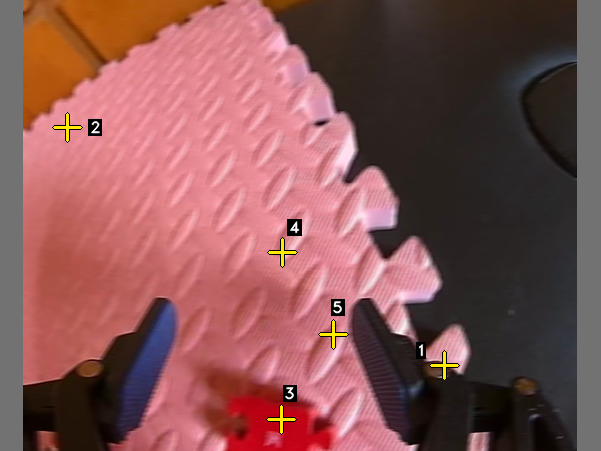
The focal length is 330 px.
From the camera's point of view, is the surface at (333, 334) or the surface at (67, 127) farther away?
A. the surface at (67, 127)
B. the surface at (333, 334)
A. the surface at (67, 127)

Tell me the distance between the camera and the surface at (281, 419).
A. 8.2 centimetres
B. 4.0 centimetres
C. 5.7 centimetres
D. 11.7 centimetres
D. 11.7 centimetres

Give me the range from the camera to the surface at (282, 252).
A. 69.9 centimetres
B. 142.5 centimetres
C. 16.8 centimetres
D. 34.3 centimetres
C. 16.8 centimetres

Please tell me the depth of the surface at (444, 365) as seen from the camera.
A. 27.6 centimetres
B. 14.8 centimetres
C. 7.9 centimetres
C. 7.9 centimetres

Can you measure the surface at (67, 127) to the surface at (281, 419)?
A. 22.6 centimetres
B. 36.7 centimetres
B. 36.7 centimetres

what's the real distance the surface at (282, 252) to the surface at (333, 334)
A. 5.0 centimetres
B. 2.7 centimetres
A. 5.0 centimetres

